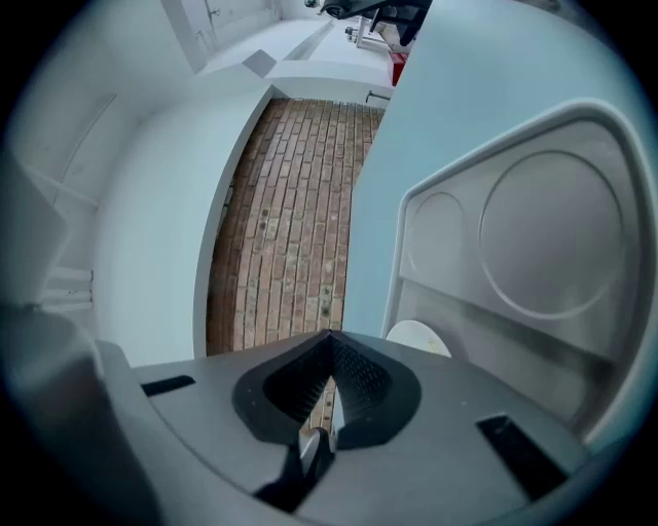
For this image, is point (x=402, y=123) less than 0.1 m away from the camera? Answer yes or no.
no
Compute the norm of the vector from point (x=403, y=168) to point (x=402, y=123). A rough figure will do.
approximately 12 cm
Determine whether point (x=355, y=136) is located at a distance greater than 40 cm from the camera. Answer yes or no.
yes
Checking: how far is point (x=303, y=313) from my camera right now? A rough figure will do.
approximately 72 cm
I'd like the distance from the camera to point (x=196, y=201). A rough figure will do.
approximately 62 cm
